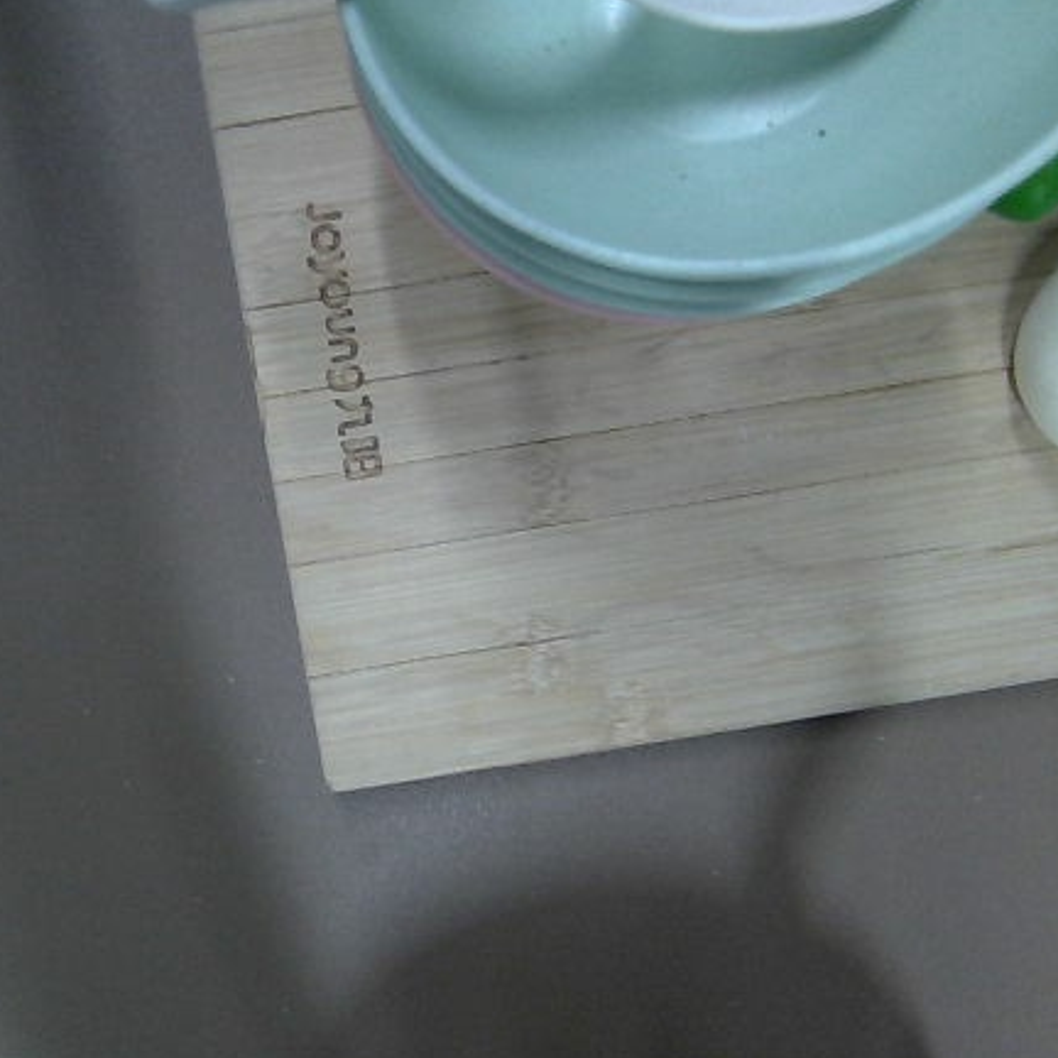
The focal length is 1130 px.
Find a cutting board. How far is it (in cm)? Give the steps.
Position in the image: (579, 535)
Endpoints: (261, 401), (1040, 280)
Span in pixels = sqrt((1040 - 261)^2 + (401 - 280)^2) = 788 px
Actual span: about 20.2 cm
Distance from the camera = focal length * actual span / span in pixels = 1130 * 20.2 / 788 = 29.0 cm
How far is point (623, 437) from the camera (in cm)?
29.4
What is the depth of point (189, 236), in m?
0.302
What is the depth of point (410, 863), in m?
0.328
